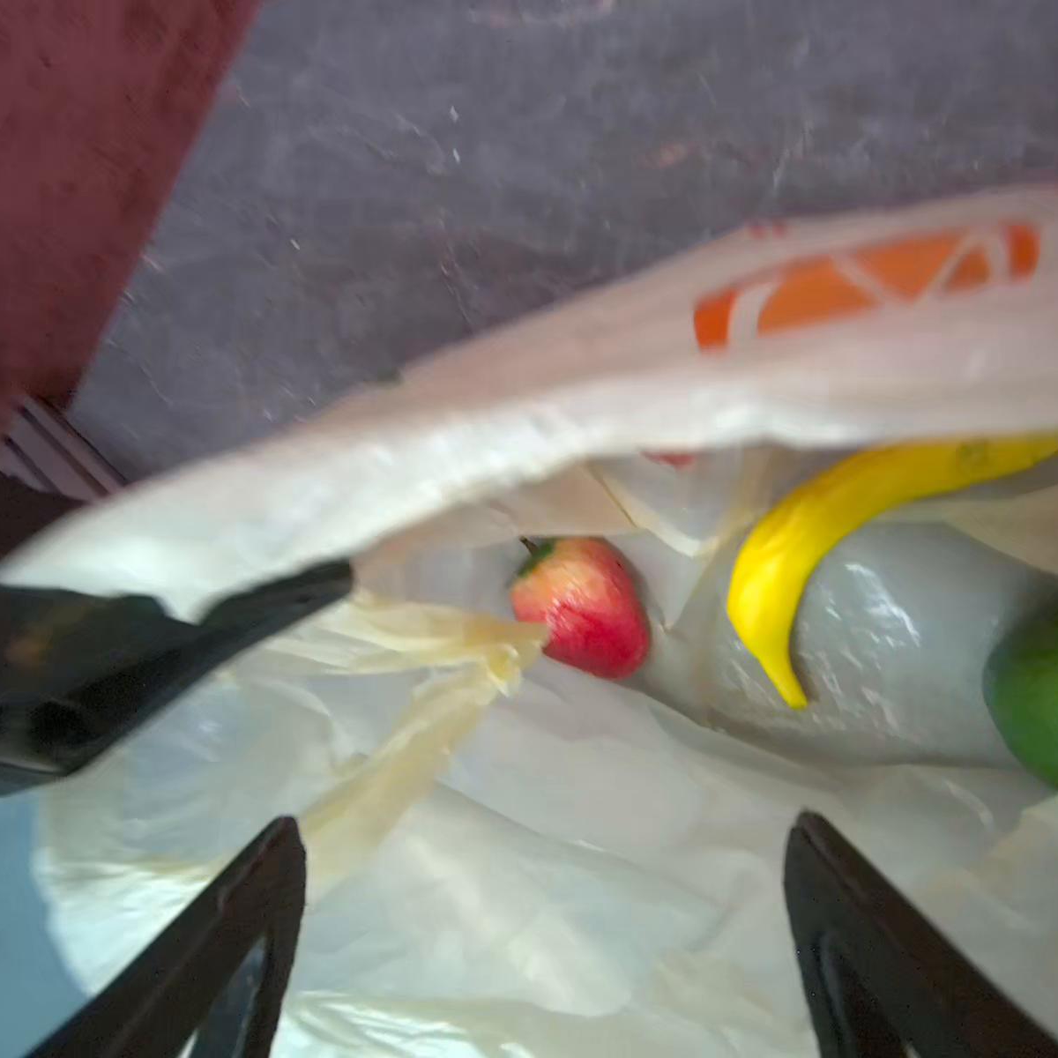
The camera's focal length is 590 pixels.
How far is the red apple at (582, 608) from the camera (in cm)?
29.3
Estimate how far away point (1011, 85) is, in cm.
27.8
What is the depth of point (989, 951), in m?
0.201
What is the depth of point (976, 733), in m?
0.254
